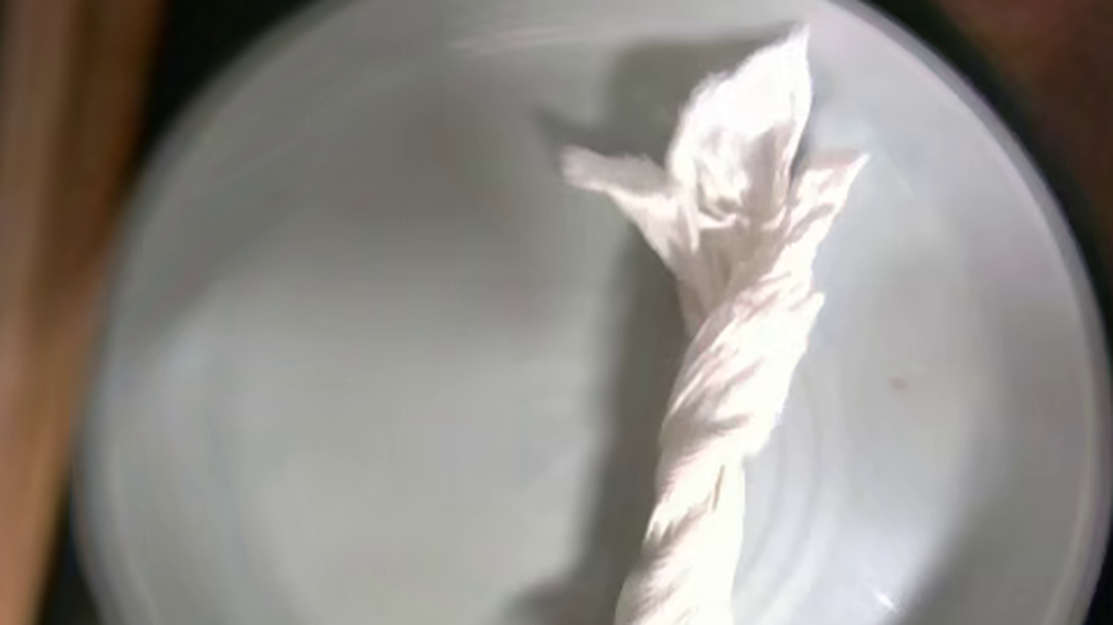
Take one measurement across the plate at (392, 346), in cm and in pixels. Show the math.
Physical size ≈ 19.7 cm
Edges: (93, 400), (1107, 400)
Size in pixels = 1107 - 93 = 1014 px
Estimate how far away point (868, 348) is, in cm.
15.5
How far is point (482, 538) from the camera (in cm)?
17.2
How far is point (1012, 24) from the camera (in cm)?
14.9
